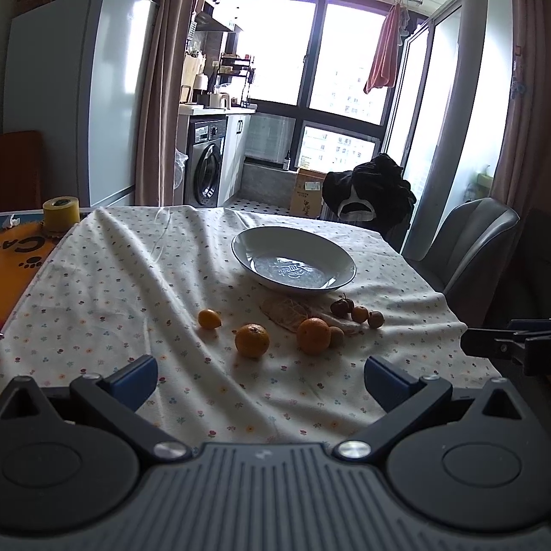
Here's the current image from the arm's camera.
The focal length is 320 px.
### Suppose a radar at the camera lens pinged once. Would the echo off the yellow tape roll at pixel (62, 211) arrive before the echo off the small orange fruit at pixel (252, 339)?
no

### Spin the picture half a turn in its own plane. Which side of the small orange fruit at pixel (252, 339) is the yellow tape roll at pixel (62, 211) on then, left or right?
right

### Moving at the same steady speed straight from the camera, which could the gripper reach first, the yellow tape roll at pixel (62, 211) or the small orange fruit at pixel (252, 339)?
the small orange fruit

### Suppose a tracker confused the two and placed the small orange fruit at pixel (252, 339) at the yellow tape roll at pixel (62, 211)'s location. In the image, is its error toward the right or left?
left

